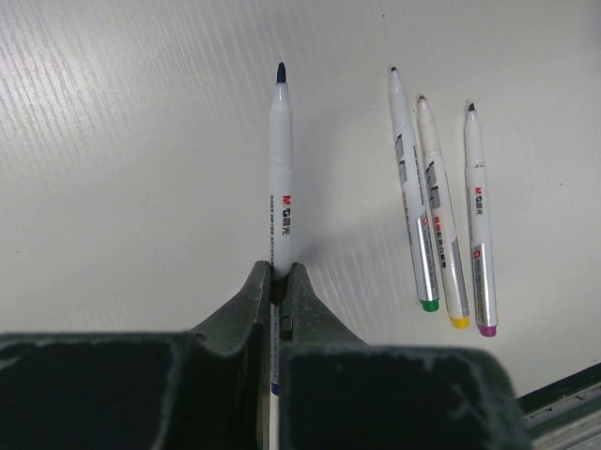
1. Give me the direct distance from the point at [262, 342] to the point at [163, 172]. (in centimeters) Round it. Digits only.
12
2. Give me the direct distance from the point at [106, 187] to the point at [491, 326]. (in centimeters) Round it. Digits only.
22
3. Give me the direct distance from the point at [55, 325] to the point at [282, 26]. (in centimeters) Round it. Digits only.
17
4. I need to know which of the point at [262, 342] and the point at [106, 187] is farther from the camera.
point at [106, 187]
